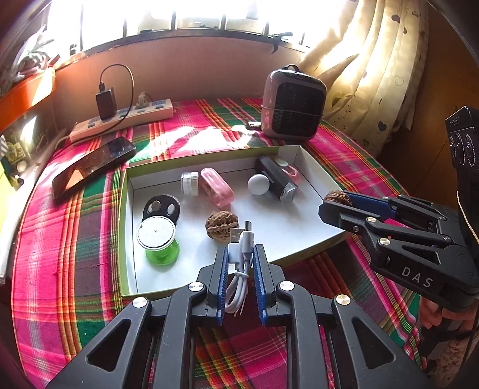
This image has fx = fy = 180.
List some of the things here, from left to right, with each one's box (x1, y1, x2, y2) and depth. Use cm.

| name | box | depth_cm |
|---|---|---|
| white power strip | [69, 99, 173, 142] | 33.0 |
| shallow cardboard box | [117, 146, 344, 300] | 19.6 |
| green suction cup | [137, 216, 179, 265] | 13.7 |
| black oval plastic object | [142, 194, 180, 226] | 16.4 |
| white bottle cap | [181, 172, 198, 196] | 19.3 |
| pink plastic object | [199, 168, 234, 209] | 19.3 |
| white ball | [248, 174, 270, 195] | 21.4 |
| black flashlight | [255, 156, 297, 203] | 21.0 |
| portable heater | [261, 65, 327, 140] | 27.9 |
| pink plastic object | [282, 165, 301, 186] | 23.3 |

